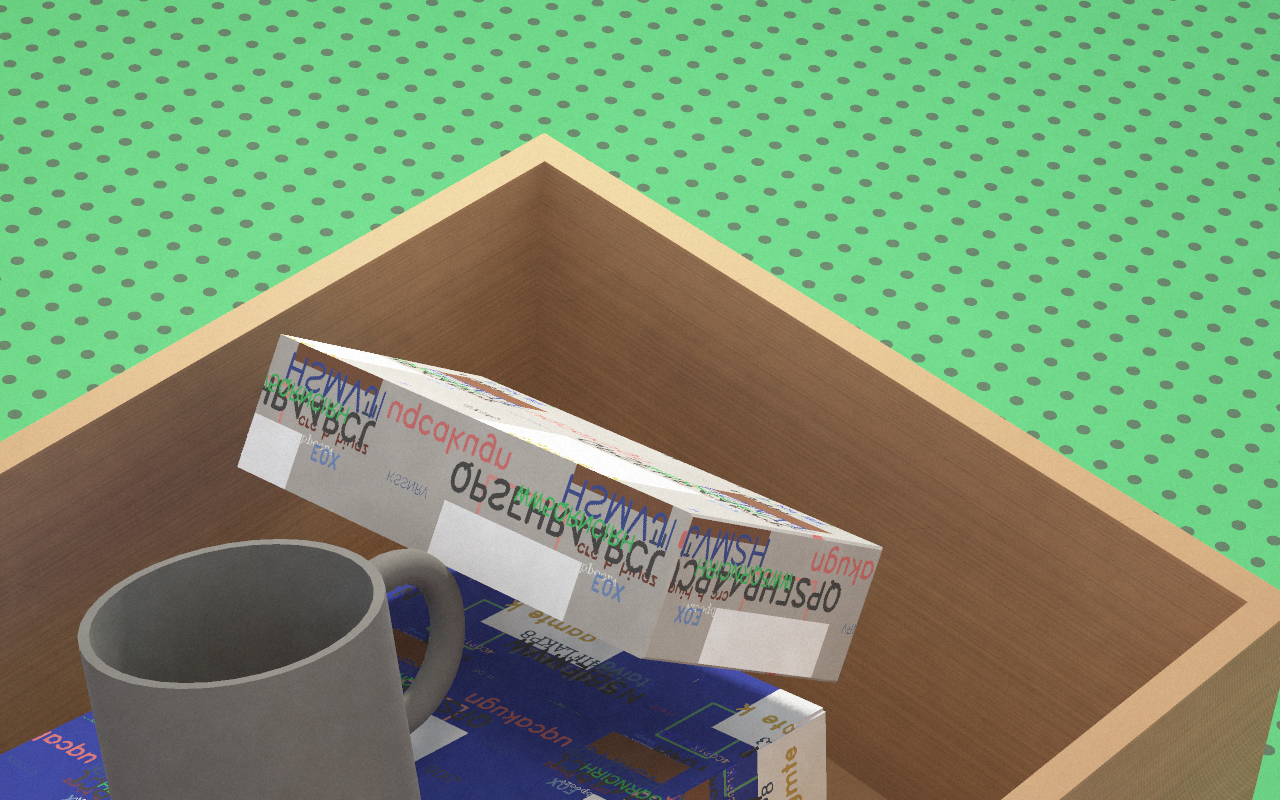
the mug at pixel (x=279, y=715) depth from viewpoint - 93 cm
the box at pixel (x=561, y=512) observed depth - 99 cm
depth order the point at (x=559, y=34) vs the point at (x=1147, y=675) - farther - the point at (x=559, y=34)
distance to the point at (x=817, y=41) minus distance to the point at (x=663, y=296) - 37 cm
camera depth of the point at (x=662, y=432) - 120 cm
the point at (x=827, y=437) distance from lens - 114 cm
